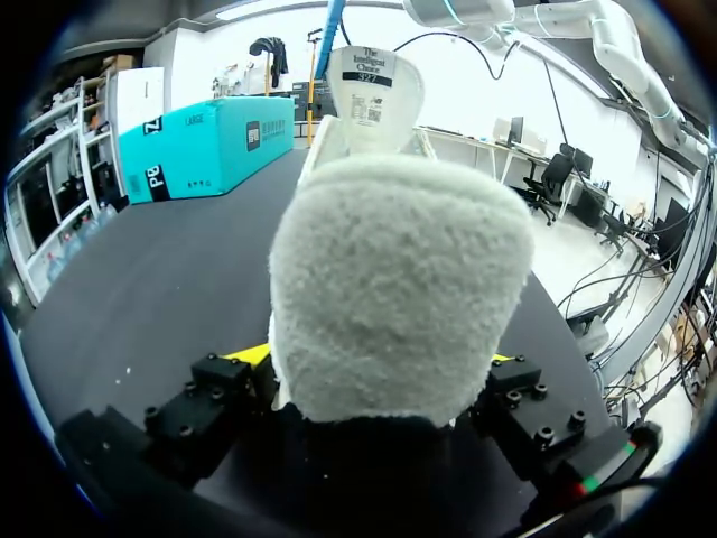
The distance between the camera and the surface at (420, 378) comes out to 0.05 m.
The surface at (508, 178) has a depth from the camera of 2.94 m.
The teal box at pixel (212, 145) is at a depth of 0.26 m.
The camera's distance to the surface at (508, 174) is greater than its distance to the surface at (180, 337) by 2.77 m.
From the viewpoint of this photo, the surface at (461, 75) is 2.16 m away.
